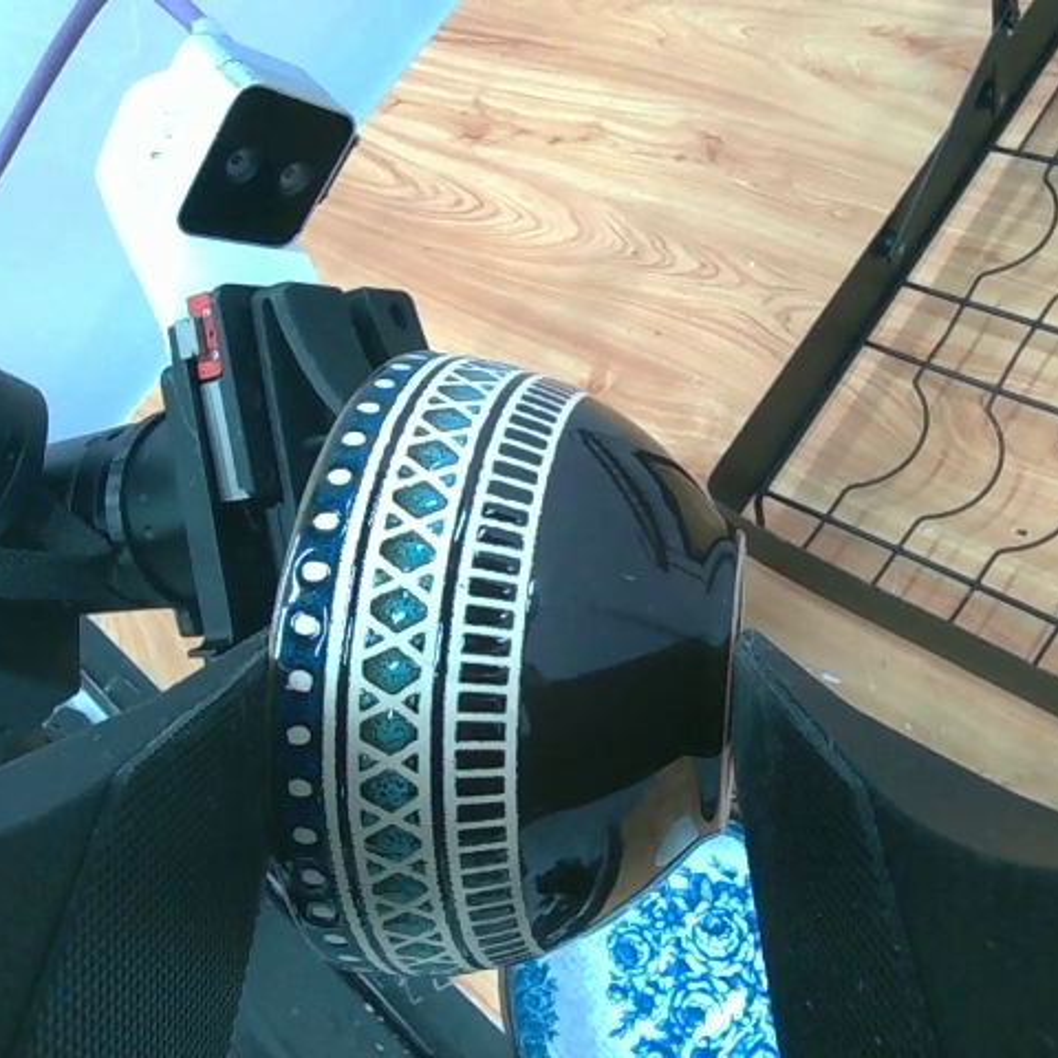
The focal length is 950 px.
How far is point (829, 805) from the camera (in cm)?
8.8
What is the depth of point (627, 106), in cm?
62.7
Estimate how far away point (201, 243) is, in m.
0.237
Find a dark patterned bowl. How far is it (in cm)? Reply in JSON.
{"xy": [508, 662], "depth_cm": 11.9}
